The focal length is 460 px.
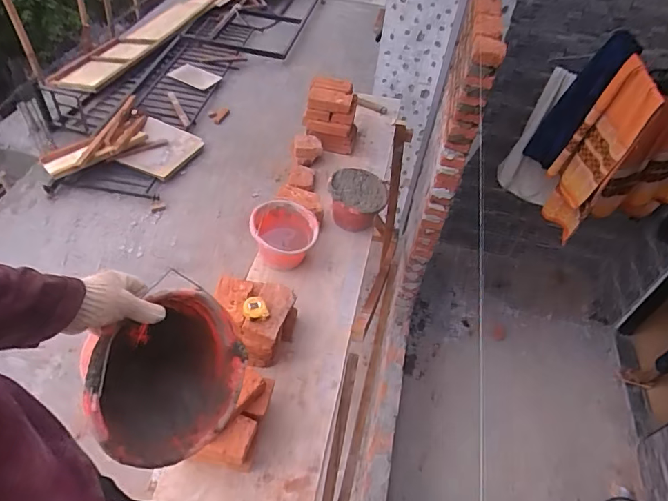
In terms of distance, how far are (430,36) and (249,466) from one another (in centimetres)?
224.3

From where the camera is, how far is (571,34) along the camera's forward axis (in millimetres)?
2276

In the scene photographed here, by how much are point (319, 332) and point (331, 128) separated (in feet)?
3.231

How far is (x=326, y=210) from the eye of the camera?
73.09 inches

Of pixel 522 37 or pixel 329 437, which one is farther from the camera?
pixel 522 37

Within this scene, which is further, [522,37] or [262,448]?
[522,37]

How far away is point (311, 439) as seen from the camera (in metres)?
1.312

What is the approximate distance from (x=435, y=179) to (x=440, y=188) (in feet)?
0.163

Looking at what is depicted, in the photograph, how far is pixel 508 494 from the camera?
2.327m

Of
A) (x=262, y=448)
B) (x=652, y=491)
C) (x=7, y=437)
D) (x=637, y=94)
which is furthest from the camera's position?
(x=652, y=491)

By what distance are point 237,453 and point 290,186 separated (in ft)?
3.361

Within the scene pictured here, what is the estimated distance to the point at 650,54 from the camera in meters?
2.276

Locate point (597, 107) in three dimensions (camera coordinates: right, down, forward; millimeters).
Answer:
(1056, -570, 1856)

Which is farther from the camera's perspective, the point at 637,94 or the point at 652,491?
the point at 652,491

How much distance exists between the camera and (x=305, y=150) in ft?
6.607

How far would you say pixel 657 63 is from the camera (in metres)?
2.312

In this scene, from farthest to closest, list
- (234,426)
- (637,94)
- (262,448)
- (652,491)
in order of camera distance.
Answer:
1. (652,491)
2. (637,94)
3. (262,448)
4. (234,426)

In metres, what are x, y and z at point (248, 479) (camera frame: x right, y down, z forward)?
(-0.221, 0.596, 1.205)

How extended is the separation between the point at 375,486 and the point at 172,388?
5.355ft

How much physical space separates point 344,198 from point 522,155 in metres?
1.039

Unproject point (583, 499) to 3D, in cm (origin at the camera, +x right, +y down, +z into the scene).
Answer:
(126.2, 126.2, 234.7)

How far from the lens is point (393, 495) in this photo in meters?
2.315

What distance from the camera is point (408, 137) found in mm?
2537
